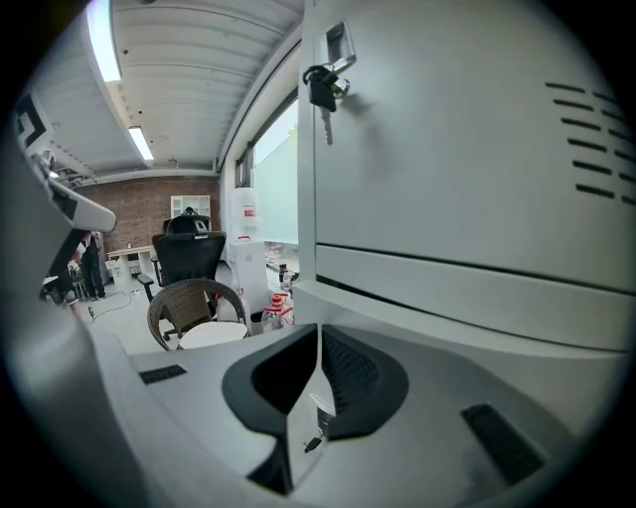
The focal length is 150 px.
For this image, is the camera closer to pixel <206, 295> or not, when compared with pixel <268, 287>? True or false?
true
Is pixel <334, 140> or pixel <214, 200> the nearer one?
pixel <334, 140>
How far is pixel <206, 295> to pixel <268, 287>?
0.65 m
In this picture, how far from the camera is pixel <253, 169>?
2.38 m
